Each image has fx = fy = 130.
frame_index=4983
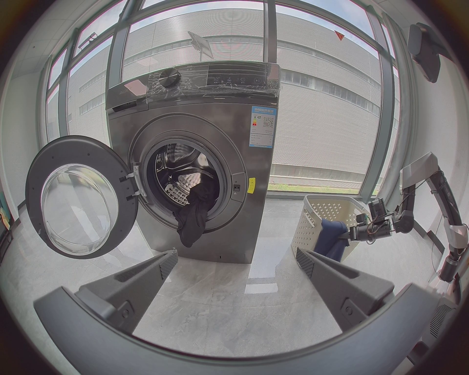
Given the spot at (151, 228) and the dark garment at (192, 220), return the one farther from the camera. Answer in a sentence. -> Between the dark garment at (192, 220) and the spot at (151, 228), the one that lies farther from the camera is the spot at (151, 228).
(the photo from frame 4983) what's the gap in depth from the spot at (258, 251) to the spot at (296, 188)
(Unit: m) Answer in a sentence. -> Relative to the spot at (258, 251), the spot at (296, 188) is further back by 0.583 m.
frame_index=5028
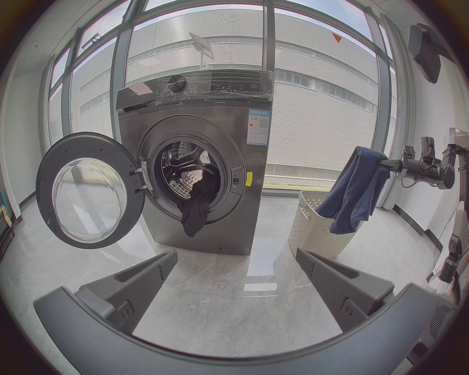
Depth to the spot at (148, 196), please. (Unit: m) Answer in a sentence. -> The distance between the camera and the spot at (148, 196) comes out to 0.512 m.
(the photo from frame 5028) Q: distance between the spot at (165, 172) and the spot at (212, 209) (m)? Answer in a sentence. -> The Euclidean distance from the spot at (165, 172) to the spot at (212, 209) measures 0.291 m.
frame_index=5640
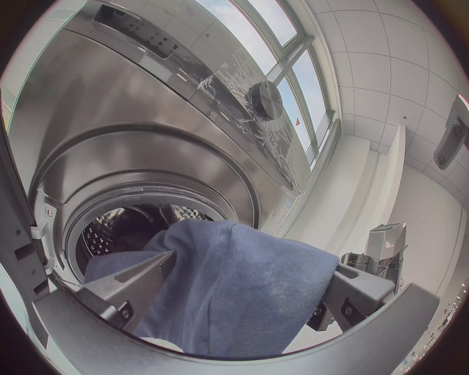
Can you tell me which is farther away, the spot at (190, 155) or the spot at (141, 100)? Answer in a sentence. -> Comparing the spot at (190, 155) with the spot at (141, 100), the object at greater depth is the spot at (190, 155).
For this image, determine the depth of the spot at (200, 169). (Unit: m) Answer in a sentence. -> In this image, the depth of the spot at (200, 169) is roughly 0.164 m.
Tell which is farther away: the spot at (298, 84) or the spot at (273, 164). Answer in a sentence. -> Out of the spot at (298, 84) and the spot at (273, 164), the one further from the camera is the spot at (298, 84).
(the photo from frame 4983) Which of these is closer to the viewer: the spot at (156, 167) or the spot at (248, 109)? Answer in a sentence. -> For the spot at (156, 167) versus the spot at (248, 109), closer to the camera is the spot at (248, 109).
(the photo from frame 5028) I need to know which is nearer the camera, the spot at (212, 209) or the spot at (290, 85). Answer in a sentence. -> In the comparison between the spot at (212, 209) and the spot at (290, 85), the closer to the camera is the spot at (212, 209).
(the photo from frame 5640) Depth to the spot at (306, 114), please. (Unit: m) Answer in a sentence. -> Along the camera's viewing axis, the spot at (306, 114) is 1.466 m out.
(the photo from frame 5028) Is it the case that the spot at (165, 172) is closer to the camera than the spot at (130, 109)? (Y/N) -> N.
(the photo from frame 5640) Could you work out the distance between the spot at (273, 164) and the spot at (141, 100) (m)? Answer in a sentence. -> Going straight from the spot at (273, 164) to the spot at (141, 100) covers 0.214 m.
